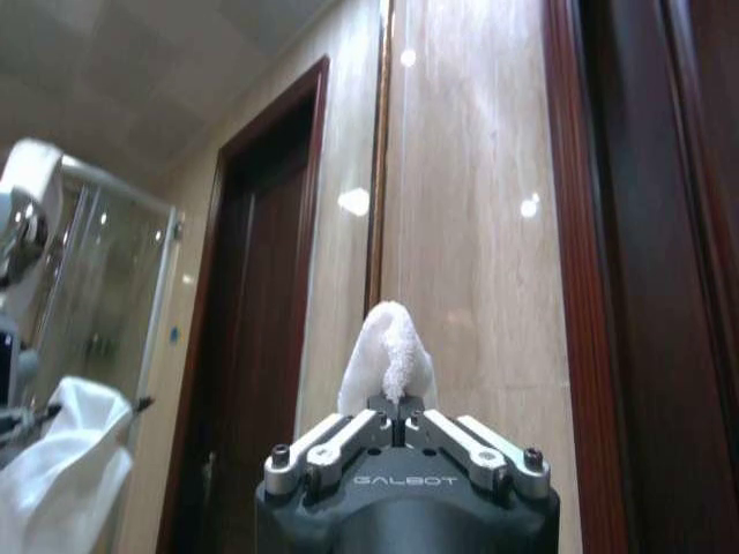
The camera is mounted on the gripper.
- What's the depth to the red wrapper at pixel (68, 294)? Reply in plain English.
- I can't see the red wrapper here.
- Which of the point at (200, 62) and the beige stone wall at pixel (472, 231) is at the greater distance from the camera? Reply in plain English.
- Comparing the beige stone wall at pixel (472, 231) and the point at (200, 62), the more distant object is the point at (200, 62).
- Along the viewing direction, how far away is the point at (271, 72)? Reply in plain English.
- Seen from the camera, the point at (271, 72) lies at a depth of 1.555 m.
- Let me check the distance from the point at (475, 301) to the point at (184, 312). Reply in plain English.
- Measured point to point, the point at (475, 301) and the point at (184, 312) are 1.309 m apart.
